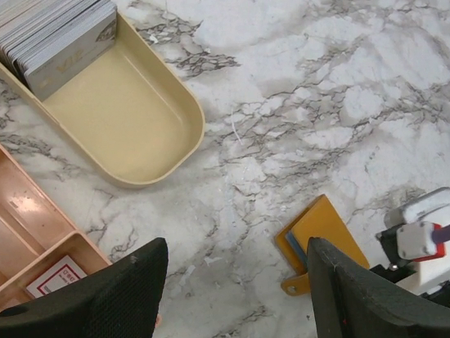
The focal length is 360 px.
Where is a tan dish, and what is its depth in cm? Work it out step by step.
Pixel: (124, 112)
Edge pixels: (46, 119), (134, 30)
Size in the image = sqrt((134 - 46)^2 + (119 - 30)^2) = 125 px
Actual size ≈ 10.4 cm
Depth = focal length * actual size / size in the image = 360 * 10.4 / 125 = 30.0 cm
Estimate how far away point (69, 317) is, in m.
0.069
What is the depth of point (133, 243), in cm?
31.9
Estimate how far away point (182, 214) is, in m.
0.341
